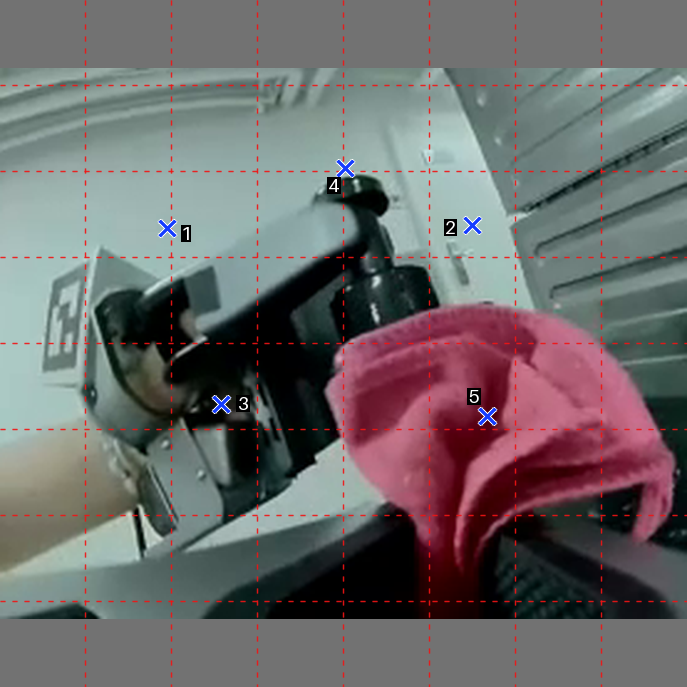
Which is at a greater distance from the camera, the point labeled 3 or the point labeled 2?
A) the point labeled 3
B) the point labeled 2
B) the point labeled 2
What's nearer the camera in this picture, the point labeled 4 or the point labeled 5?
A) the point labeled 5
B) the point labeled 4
A) the point labeled 5
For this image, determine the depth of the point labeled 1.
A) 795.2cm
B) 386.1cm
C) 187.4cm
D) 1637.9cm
C) 187.4cm
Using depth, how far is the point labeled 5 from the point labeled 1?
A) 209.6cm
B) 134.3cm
A) 209.6cm
